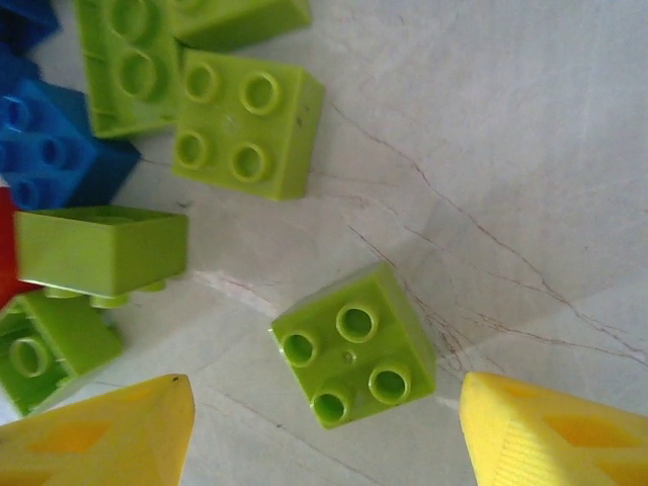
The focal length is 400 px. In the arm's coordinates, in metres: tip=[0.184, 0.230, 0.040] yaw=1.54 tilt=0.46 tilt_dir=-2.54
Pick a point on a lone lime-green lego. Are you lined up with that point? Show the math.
Lone lime-green lego: pixel (354, 344)
Where the gripper would land: (329, 388)
Offset right in the image ≈ 0.006 m
Offset up in the image ≈ 0.010 m
Image right, in the arm's axes = (cos(yaw), sin(yaw)) = (cos(1.54), sin(1.54)) = (0.031, 1.000)
Image up, in the arm's axes = (-sin(yaw), cos(yaw)) = (-1.000, 0.031)
Move = offset right × image right + offset up × image up = 0.006 × (0.031, 1.000) + 0.010 × (-1.000, 0.031) = (-0.010, 0.006) m
New position = tip + move = (0.184, 0.230) + (-0.010, 0.006) = (0.174, 0.236) m
Length of the move = √((-0.010)² + 0.006²) = 0.012 m
Lined up (within 0.02 m)? 0.012 < 0.02, so yes
